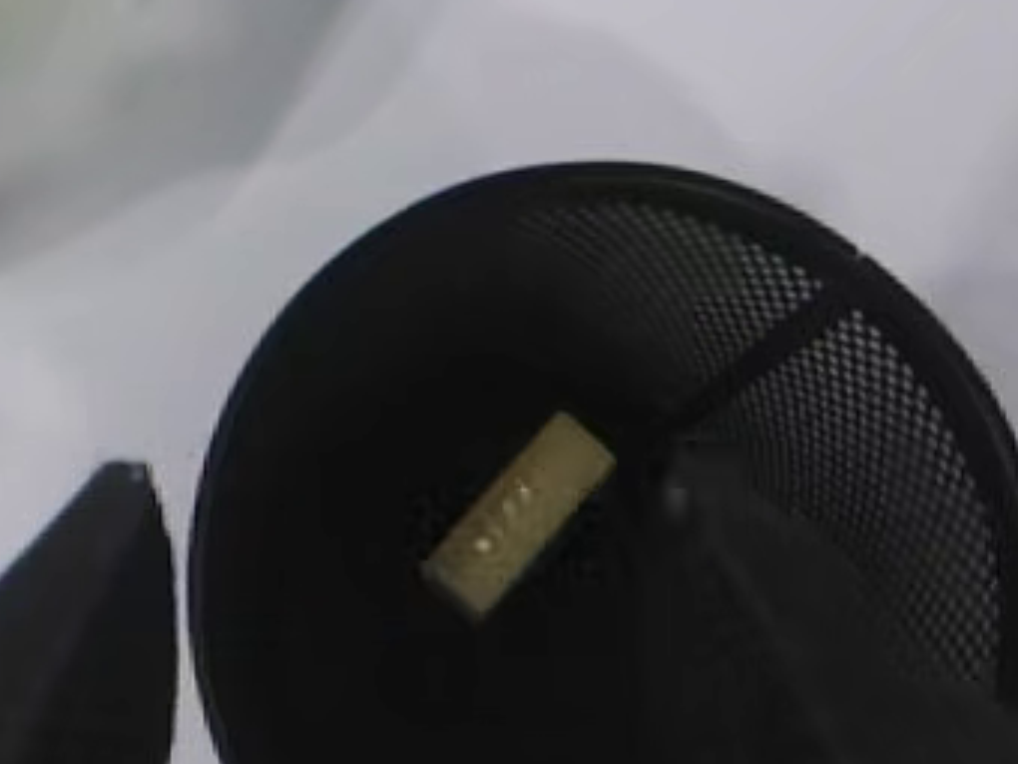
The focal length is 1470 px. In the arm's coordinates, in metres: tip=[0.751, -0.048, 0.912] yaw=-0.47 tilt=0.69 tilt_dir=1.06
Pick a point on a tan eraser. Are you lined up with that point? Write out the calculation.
Tan eraser: pixel (519, 513)
Where the gripper would land if lowered straight down: (368, 541)
Offset right in the picture ≈ 0.022 m
Offset up in the picture ≈ 0.003 m
Picture right, in the arm's axes = (cos(yaw), sin(yaw)) = (cos(-0.47), sin(-0.47)) = (0.892, -0.453)
Picture up, in the arm's axes = (-sin(yaw), cos(yaw)) = (0.453, 0.892)
Move = offset right × picture right + offset up × picture up = 0.022 × (0.892, -0.453) + 0.003 × (0.453, 0.892) = (0.021, -0.007) m
New position = tip + move = (0.751, -0.048) + (0.021, -0.007) = (0.772, -0.055) m
Distance to move = √(0.021² + (-0.007)²) = 0.022 m
Lined up (within 0.02 m)? 0.022 ≥ 0.02, so no
